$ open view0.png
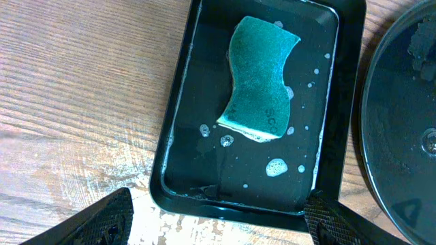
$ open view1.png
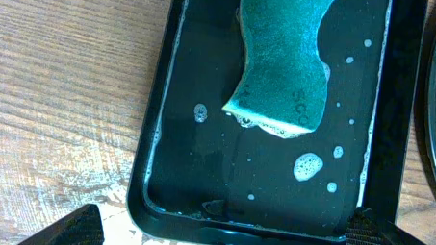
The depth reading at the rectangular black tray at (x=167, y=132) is 23.4cm.
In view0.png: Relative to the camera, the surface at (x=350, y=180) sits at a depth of 27.1cm.
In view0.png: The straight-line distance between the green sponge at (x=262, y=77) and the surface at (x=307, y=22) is 10.9cm.
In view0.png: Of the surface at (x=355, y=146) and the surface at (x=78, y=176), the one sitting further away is the surface at (x=355, y=146).
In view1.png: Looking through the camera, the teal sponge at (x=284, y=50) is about 22.0cm away.
